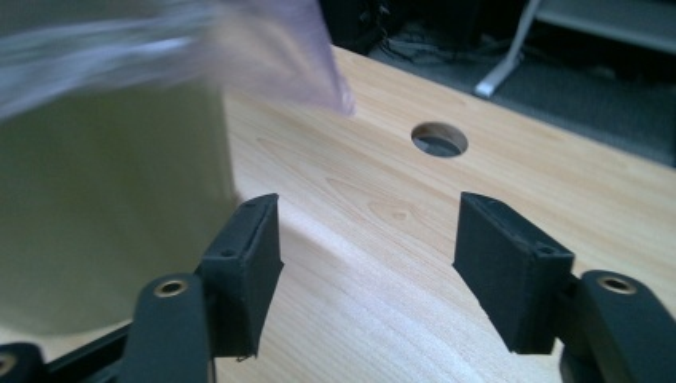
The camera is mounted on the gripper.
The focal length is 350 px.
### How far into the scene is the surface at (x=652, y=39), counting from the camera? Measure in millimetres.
Approximately 1337 mm

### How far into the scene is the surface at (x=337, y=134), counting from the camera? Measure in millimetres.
Approximately 305 mm

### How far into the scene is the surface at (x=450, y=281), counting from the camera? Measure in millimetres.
Approximately 213 mm

